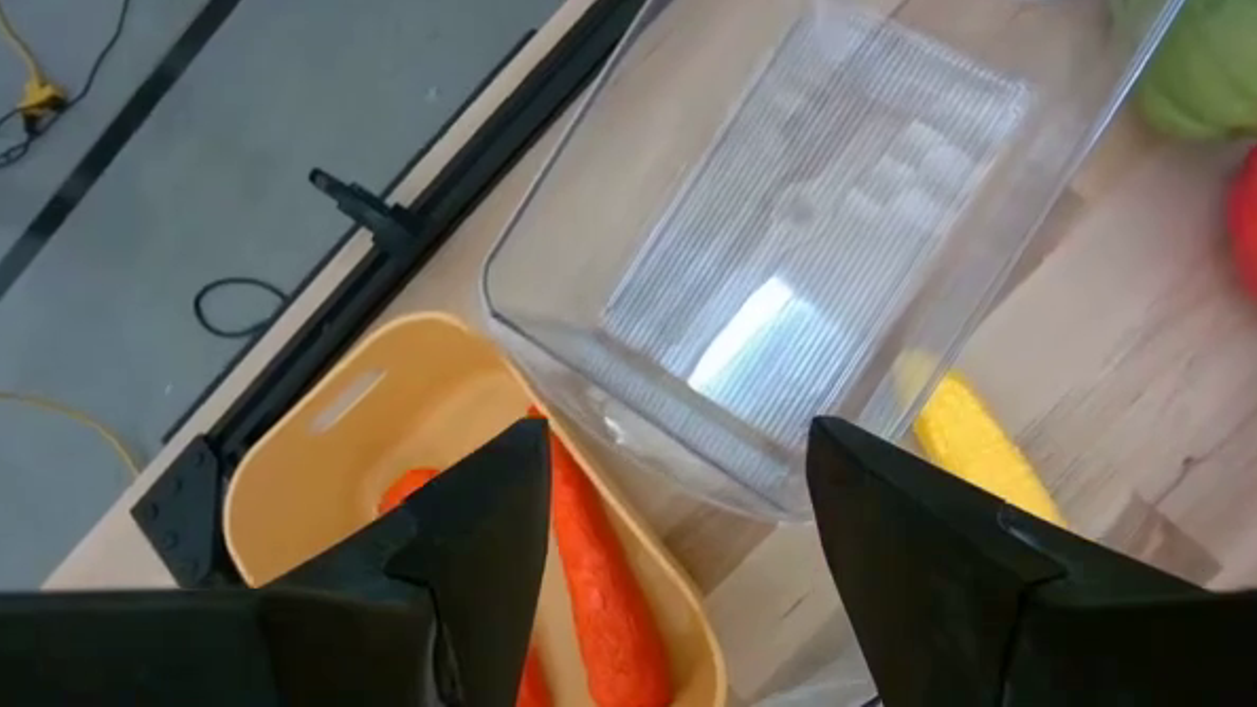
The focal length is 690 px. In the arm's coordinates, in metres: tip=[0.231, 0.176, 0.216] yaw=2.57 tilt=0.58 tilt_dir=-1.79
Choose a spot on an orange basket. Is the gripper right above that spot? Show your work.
Orange basket: at (337, 454)
Spot straight below the gripper: (746, 463)
Error right in the picture ≈ -0.194 m
Error up in the picture ≈ 0.005 m
Picture right, in the arm's axes = (cos(yaw), sin(yaw)) = (cos(2.57), sin(2.57)) = (-0.841, 0.541)
Picture up, in the arm's axes = (-sin(yaw), cos(yaw)) = (-0.541, -0.841)
Move = error right × picture right + error up × picture up = -0.194 × (-0.841, 0.541) + 0.005 × (-0.541, -0.841) = (0.160, -0.109) m
Goal = tip + move = (0.231, 0.176) + (0.160, -0.109) = (0.391, 0.067) m
Length of the move = √(0.160² + (-0.109)²) = 0.194 m
Lined up (within 0.02 m)? 0.194 ≥ 0.02, so no
